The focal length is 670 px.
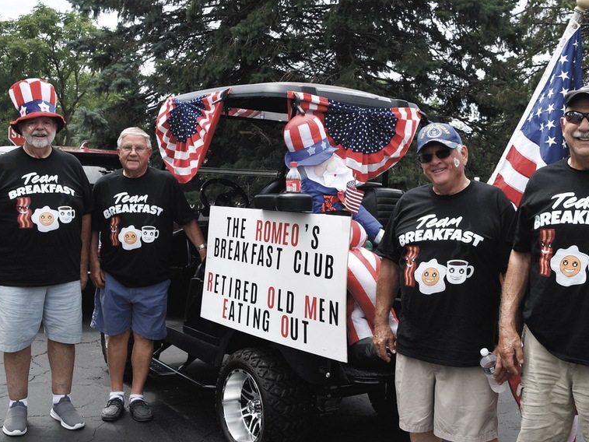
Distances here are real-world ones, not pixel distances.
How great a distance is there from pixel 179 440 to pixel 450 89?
9040 mm

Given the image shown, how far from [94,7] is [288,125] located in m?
15.9

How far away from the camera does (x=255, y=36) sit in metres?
11.3

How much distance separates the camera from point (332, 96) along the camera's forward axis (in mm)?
4164

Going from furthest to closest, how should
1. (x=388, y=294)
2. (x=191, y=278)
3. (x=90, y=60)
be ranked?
(x=90, y=60) > (x=191, y=278) > (x=388, y=294)

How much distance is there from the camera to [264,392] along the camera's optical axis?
3.75 m

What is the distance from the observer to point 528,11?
11.3 m

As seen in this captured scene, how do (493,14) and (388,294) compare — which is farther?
(493,14)

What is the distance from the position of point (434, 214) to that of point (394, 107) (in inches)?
60.3

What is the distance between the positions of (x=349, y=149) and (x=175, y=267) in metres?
1.92

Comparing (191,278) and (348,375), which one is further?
(191,278)

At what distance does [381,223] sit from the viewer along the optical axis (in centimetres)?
460

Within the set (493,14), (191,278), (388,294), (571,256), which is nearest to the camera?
(571,256)

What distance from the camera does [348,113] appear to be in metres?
4.15

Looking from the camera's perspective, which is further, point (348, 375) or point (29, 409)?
point (29, 409)

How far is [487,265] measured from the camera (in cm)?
301

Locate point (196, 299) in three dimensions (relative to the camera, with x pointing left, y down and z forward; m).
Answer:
(0.68, 0.54, 4.70)

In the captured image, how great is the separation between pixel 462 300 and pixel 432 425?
0.66 meters

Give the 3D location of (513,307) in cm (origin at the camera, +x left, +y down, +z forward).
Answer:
(-95, 38, 289)

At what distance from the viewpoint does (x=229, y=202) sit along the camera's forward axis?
5.37 m

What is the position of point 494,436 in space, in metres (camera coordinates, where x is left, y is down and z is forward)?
(-0.92, 0.99, 3.09)

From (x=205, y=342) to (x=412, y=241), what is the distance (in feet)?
6.43

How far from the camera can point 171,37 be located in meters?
15.0
